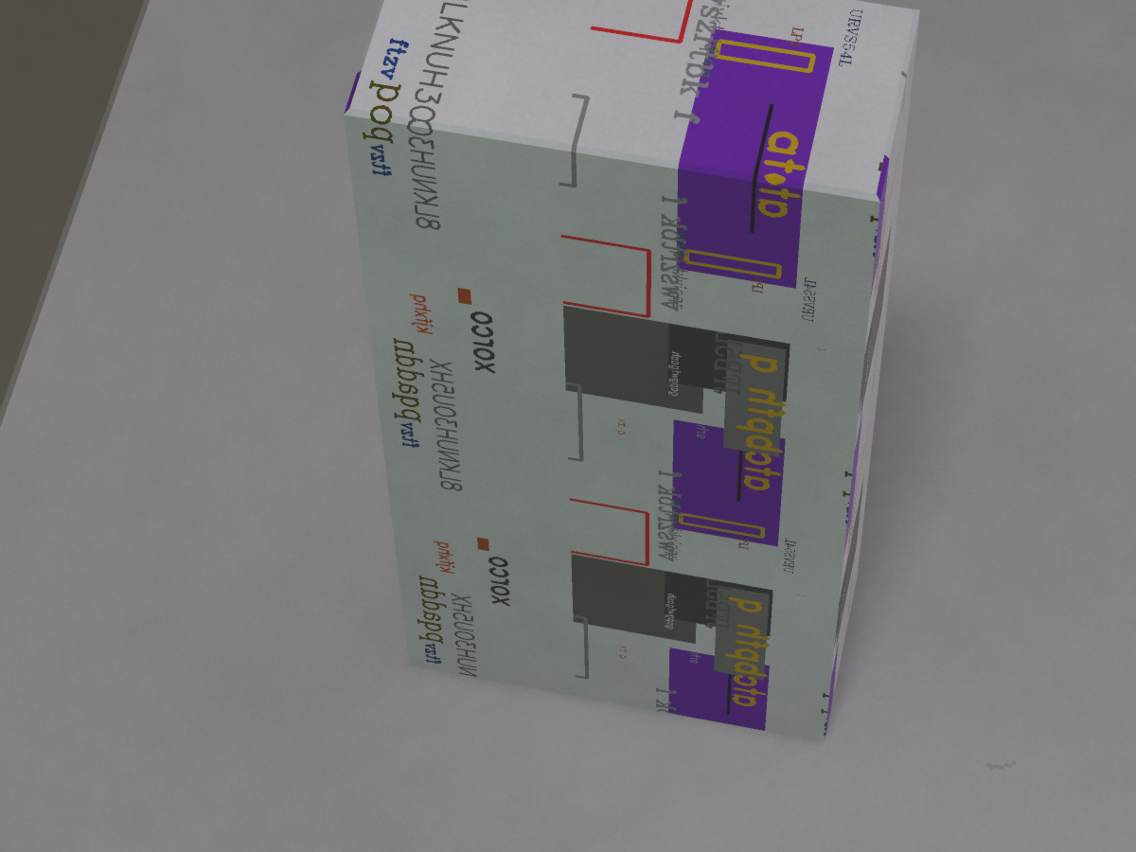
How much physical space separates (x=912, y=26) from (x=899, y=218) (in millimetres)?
200

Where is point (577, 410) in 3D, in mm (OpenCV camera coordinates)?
(2, -3, 564)

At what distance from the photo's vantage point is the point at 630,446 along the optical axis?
57.0cm

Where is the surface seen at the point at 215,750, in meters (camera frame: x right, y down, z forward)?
(-0.069, 0.063, 0.647)

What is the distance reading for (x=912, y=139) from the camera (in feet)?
2.380

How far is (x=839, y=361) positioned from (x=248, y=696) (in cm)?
17.1

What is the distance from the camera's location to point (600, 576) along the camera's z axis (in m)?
0.610

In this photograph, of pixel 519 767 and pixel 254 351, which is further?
pixel 254 351

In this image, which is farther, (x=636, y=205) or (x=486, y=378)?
(x=486, y=378)

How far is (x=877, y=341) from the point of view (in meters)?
0.569

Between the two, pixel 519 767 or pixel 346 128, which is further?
pixel 519 767

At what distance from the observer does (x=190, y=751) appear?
0.647 m

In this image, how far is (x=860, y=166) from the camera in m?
0.501

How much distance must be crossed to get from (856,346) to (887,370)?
16.3cm

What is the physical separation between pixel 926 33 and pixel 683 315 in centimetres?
22.7

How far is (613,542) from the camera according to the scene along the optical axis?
59.9 cm

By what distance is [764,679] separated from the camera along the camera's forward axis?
62.9 cm
